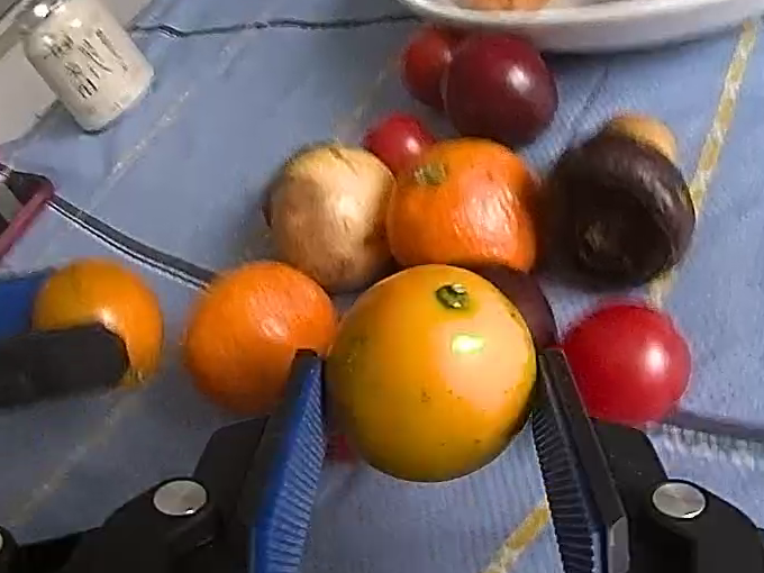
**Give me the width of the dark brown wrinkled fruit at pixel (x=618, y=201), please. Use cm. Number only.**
3.9

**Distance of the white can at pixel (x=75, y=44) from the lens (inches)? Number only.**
15.4

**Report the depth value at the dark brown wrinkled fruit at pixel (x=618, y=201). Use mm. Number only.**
165

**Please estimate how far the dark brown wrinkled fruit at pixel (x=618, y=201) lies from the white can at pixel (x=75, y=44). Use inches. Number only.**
14.4

